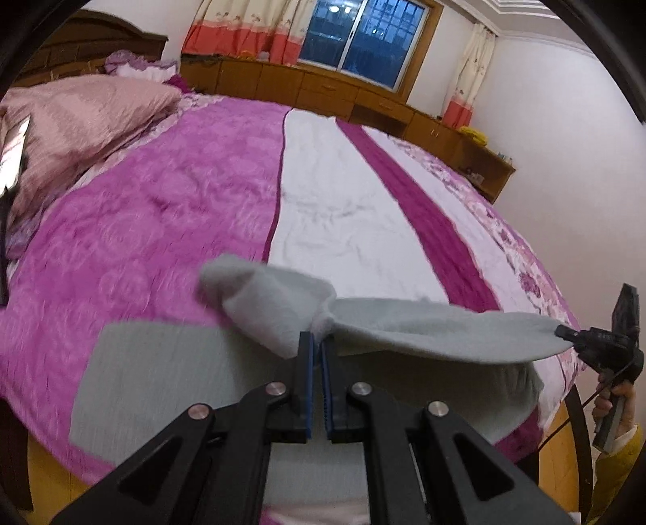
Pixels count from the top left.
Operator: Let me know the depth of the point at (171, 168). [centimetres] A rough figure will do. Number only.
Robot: 41
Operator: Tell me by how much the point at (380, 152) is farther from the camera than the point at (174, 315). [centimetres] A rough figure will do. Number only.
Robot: 71
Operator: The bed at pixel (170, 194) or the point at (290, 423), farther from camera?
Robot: bed at pixel (170, 194)
